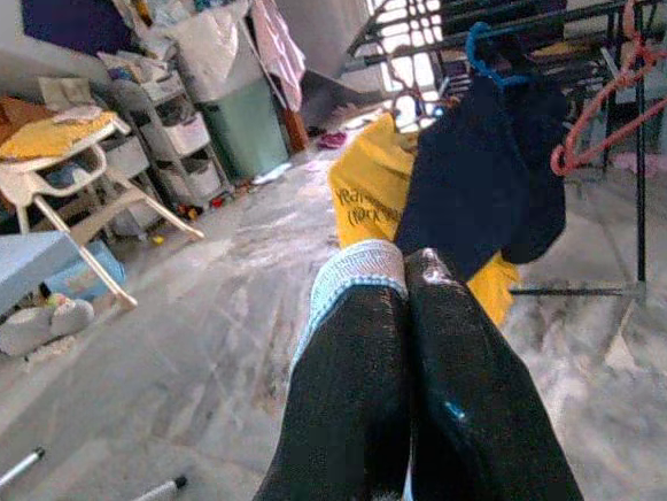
<question>What's the range from the camera to the point at (30, 282), in m?</question>
<answer>0.81</answer>
<question>depth from camera for the point at (599, 398)
(Unit: m)</question>
<answer>1.01</answer>
<question>How far off is the point at (551, 359) from whoever took this picture, in m?</question>
<answer>1.12</answer>
<question>Which sits in front relative to the camera, the point at (242, 339) or the point at (87, 499)?</question>
<answer>point at (87, 499)</answer>
<question>Estimate how far from the lens the point at (200, 438) is. (Unit: m)</question>
<answer>1.25</answer>
<question>does the point at (258, 364) sit further than 2 metres away from the lens
Answer yes or no.</question>
<answer>no</answer>
